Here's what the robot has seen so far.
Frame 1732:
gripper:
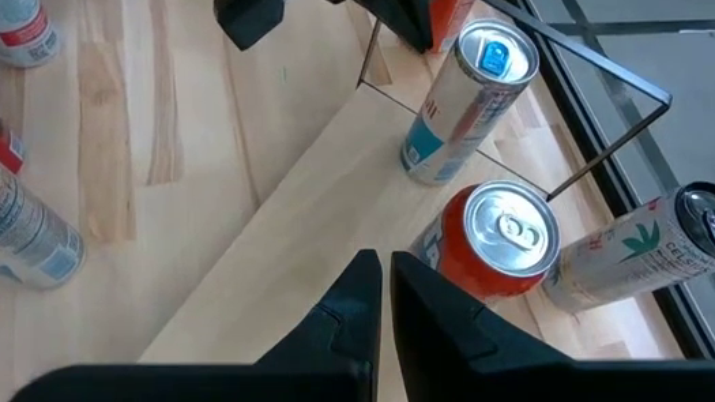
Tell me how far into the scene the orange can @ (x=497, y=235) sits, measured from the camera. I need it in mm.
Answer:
Around 233 millimeters.
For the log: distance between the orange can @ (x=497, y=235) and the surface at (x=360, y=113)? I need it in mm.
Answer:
Around 203 millimeters.
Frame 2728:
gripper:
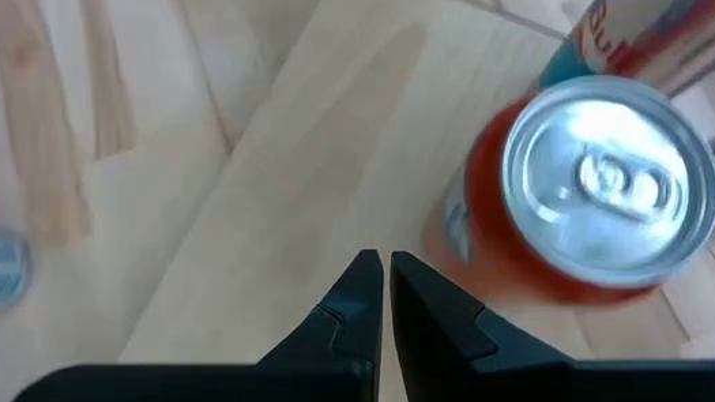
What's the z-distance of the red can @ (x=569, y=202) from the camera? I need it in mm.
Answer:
Around 113 millimeters.
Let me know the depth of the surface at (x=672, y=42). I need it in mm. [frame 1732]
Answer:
Around 1952 millimeters.
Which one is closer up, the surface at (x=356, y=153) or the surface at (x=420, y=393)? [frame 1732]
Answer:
The surface at (x=420, y=393).
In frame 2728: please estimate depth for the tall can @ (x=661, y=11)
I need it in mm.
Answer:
Around 144 millimeters.
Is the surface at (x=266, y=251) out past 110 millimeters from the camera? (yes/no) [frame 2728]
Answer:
Yes.
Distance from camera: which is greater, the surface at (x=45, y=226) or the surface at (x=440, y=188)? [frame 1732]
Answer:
The surface at (x=440, y=188).
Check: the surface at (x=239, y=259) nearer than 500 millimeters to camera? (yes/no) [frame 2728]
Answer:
Yes.
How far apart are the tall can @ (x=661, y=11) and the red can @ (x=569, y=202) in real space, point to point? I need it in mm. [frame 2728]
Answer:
Around 83 millimeters.
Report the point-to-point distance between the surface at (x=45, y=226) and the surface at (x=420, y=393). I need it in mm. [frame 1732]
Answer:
Around 300 millimeters.
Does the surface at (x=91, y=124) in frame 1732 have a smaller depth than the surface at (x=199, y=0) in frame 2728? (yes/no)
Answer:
No.
